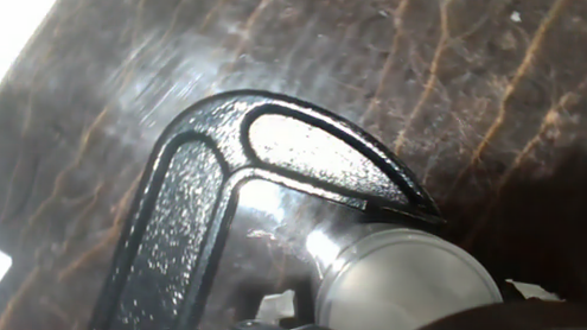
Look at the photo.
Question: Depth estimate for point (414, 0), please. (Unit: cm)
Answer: 26.7 cm, roughly.

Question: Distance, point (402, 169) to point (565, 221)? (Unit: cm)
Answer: They're about 8.9 cm apart.

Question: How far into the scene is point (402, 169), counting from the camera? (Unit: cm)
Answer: I'd estimate 24.8 cm.

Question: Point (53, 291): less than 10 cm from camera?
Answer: Nope.

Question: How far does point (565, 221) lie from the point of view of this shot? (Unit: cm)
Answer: It's 26.4 cm away.

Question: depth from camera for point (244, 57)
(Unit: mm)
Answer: Roughly 268 mm.

